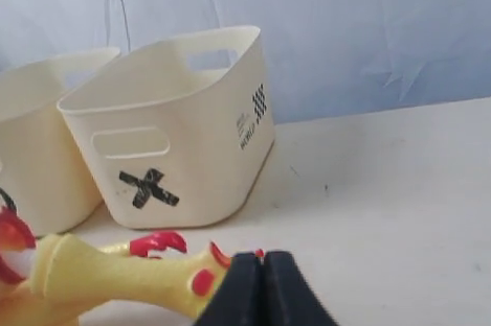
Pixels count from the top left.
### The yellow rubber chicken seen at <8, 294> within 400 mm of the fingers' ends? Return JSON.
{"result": true}

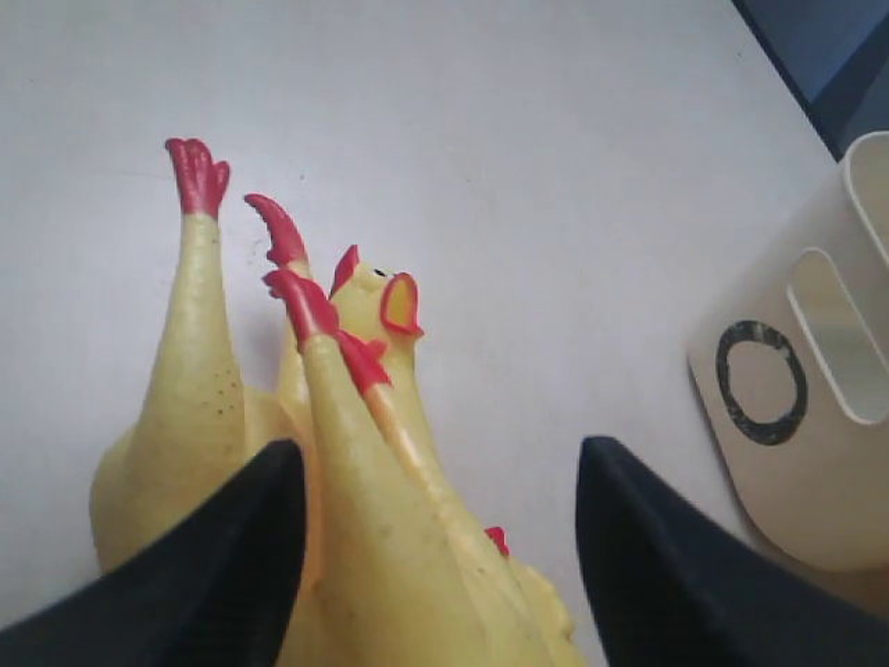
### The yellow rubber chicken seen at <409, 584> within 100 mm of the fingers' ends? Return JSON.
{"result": true}

